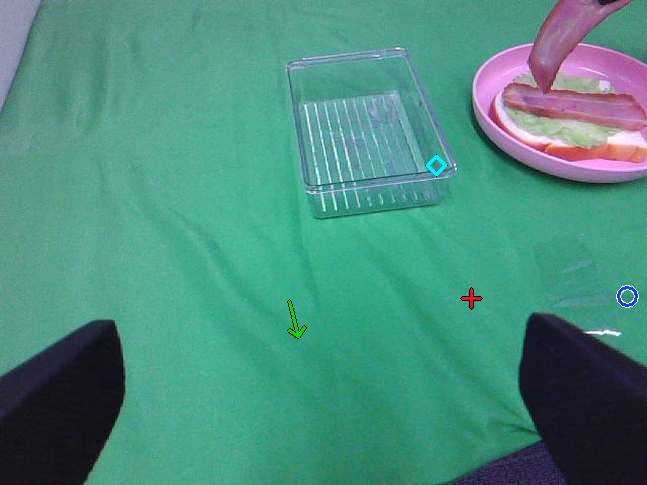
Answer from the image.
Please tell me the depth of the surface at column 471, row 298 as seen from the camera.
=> 40.0 cm
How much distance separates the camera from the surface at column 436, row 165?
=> 46.7 cm
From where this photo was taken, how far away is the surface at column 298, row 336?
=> 38.4 cm
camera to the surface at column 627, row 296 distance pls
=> 39.7 cm
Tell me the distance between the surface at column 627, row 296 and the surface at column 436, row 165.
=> 18.8 cm
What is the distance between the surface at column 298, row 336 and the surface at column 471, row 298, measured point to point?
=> 14.1 cm
